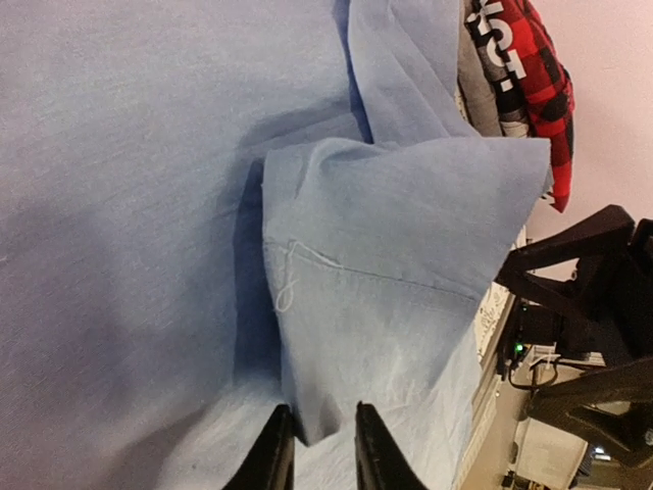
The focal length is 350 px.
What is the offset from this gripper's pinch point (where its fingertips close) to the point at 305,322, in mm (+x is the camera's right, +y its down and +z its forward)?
(-6, -24, 22)

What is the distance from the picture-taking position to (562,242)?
13.5 centimetres

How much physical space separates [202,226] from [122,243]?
0.088ft

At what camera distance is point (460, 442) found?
294 millimetres

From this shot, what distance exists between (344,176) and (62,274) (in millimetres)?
96

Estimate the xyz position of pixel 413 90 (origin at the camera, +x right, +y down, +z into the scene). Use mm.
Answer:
(51, -85, 180)

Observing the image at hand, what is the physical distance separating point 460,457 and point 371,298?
308 millimetres

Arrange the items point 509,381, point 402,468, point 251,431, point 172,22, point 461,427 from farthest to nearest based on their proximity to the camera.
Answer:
point 509,381 > point 461,427 > point 251,431 > point 172,22 > point 402,468

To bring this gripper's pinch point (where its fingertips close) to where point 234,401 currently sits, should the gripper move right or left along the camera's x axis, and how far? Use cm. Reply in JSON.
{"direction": "left", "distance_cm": 3.2}

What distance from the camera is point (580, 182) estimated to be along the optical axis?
51.0 centimetres

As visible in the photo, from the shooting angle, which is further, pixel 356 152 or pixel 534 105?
pixel 534 105

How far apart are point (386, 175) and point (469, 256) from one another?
49 mm

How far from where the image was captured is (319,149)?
0.392 ft

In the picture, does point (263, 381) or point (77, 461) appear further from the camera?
point (263, 381)

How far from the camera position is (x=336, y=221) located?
4.89 inches

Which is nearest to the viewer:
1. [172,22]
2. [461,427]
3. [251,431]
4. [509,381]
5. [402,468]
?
[402,468]

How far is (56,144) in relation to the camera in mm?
72

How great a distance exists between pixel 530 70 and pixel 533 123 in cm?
5.7

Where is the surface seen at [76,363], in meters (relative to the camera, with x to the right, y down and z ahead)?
(-0.068, 0.034, 0.075)

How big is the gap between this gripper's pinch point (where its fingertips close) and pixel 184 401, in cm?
4.6

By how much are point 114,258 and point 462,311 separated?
0.135 meters

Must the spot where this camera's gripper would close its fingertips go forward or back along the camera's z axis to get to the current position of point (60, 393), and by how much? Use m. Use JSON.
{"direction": "back", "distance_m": 0.023}

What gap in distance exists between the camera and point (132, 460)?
83 millimetres

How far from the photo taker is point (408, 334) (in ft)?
0.464

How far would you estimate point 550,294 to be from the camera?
152 mm

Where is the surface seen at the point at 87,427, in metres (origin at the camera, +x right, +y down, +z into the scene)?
(-0.069, 0.054, 0.075)

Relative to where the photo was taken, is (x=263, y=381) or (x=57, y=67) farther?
(x=263, y=381)
